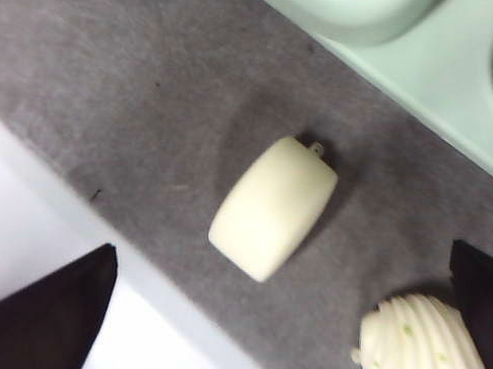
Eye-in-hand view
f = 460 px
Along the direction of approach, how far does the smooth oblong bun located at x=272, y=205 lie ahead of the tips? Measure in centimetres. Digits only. 6.6
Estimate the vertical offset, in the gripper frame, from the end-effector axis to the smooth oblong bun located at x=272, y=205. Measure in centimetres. down 2.0
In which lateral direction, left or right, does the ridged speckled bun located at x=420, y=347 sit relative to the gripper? right
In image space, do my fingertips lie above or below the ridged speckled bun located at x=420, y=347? Above.
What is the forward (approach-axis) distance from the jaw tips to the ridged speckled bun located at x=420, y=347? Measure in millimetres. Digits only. 43
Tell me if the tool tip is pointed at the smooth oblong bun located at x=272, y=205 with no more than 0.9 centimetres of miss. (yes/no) No.
